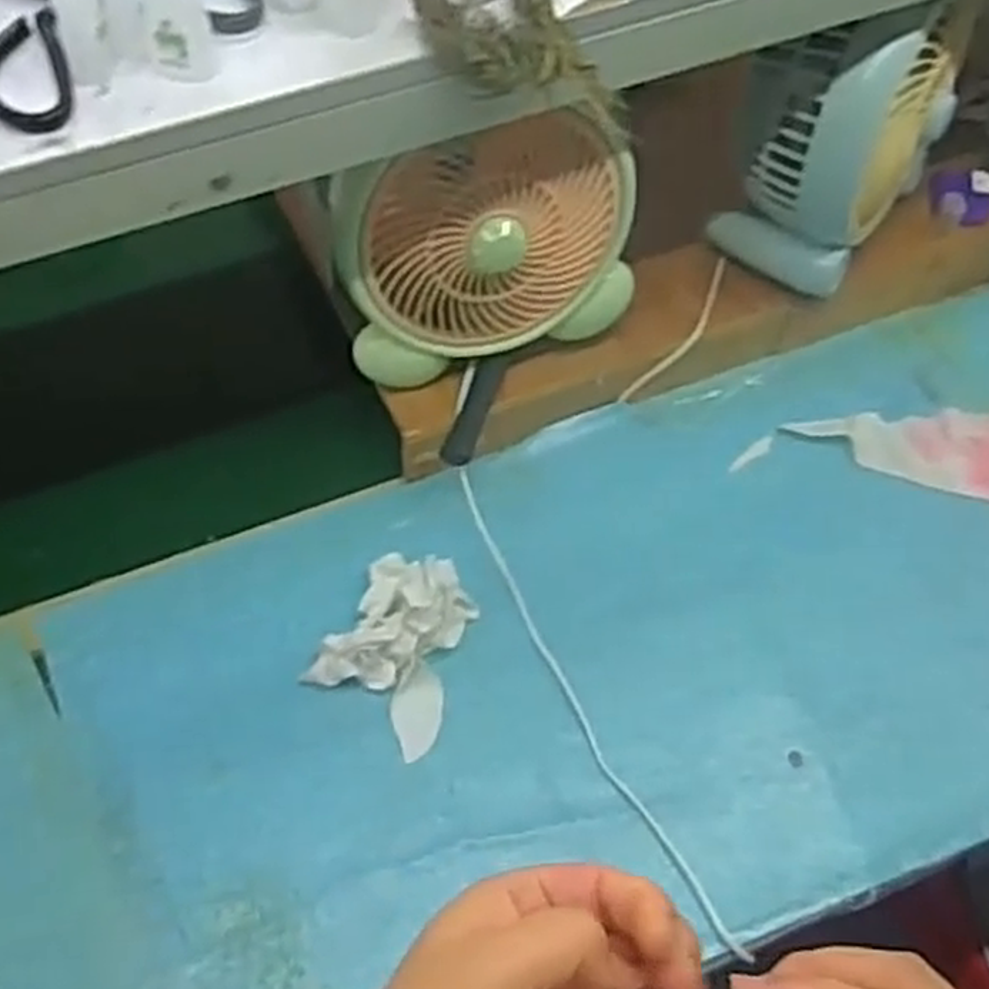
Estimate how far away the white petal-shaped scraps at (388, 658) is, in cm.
79.1
